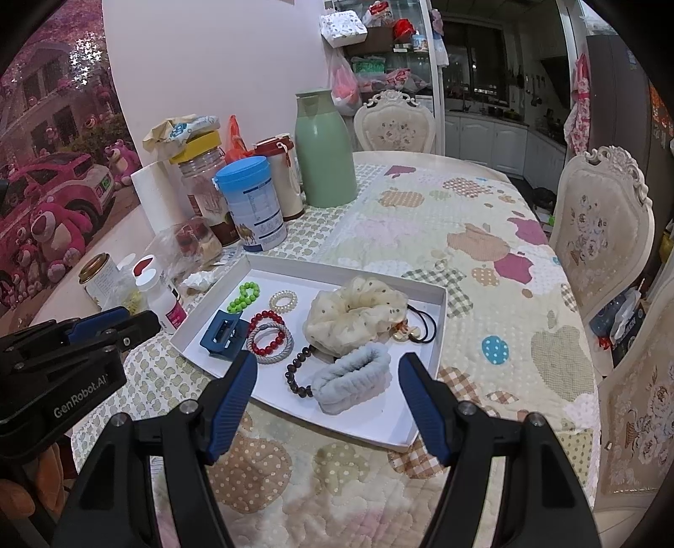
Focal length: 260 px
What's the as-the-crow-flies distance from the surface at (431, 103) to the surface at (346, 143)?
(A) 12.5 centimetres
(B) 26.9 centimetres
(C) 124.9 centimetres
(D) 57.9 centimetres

(C)

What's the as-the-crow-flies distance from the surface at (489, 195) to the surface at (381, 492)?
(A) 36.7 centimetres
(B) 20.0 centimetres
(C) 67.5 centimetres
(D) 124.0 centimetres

(C)

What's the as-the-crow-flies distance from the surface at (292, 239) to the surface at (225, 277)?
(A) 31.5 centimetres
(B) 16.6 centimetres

(B)

